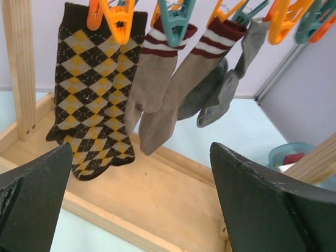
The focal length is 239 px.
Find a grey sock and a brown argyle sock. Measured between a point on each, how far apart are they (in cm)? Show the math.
Grey sock: at (220, 91), depth ≈ 40.3 cm
Brown argyle sock: at (95, 88), depth ≈ 31.2 cm
Gap in the image plane ≈ 19.4 cm
Depth gap = 40.3 - 31.2 = 9.1 cm
Straight-line distance = sqrt(gap in the image plane^2 + depth gap^2) = sqrt(19.4^2 + 9.1^2) = 21.4 cm
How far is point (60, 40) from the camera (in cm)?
25.1
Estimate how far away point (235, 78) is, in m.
0.379
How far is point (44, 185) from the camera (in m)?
0.109
